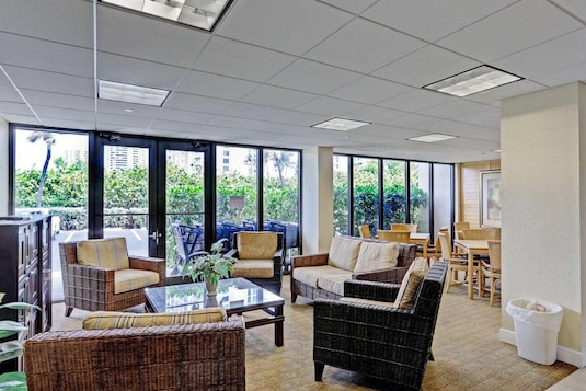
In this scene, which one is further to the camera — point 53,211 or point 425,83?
point 53,211

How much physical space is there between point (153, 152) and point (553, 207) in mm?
5206

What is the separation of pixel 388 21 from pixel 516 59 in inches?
45.8

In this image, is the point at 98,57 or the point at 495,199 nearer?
the point at 98,57

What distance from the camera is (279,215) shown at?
22.6 feet

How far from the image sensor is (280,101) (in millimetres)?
3661

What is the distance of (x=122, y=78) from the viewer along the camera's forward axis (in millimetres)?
2992

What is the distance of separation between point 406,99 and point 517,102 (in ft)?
3.35

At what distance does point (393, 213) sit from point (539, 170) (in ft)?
17.5

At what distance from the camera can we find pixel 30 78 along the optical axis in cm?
302

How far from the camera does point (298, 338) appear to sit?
3647 mm

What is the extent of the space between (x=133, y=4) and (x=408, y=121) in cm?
342

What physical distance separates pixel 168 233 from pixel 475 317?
178 inches

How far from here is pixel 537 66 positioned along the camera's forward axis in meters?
2.65

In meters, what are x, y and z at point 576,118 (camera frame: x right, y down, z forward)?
(2.35, -0.63, 2.95)

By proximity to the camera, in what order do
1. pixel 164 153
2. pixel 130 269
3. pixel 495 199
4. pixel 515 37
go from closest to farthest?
pixel 515 37 → pixel 130 269 → pixel 164 153 → pixel 495 199

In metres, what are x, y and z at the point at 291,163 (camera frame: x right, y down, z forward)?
(-0.02, -0.61, 7.02)

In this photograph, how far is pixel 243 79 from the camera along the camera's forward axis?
9.92ft

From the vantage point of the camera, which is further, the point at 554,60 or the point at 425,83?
the point at 425,83

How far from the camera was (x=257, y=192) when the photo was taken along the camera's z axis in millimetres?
6642

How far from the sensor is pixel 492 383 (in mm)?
2694

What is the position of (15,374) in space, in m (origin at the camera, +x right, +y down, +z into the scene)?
(-1.10, 0.71, 1.47)

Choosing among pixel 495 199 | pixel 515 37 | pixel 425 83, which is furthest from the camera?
pixel 495 199
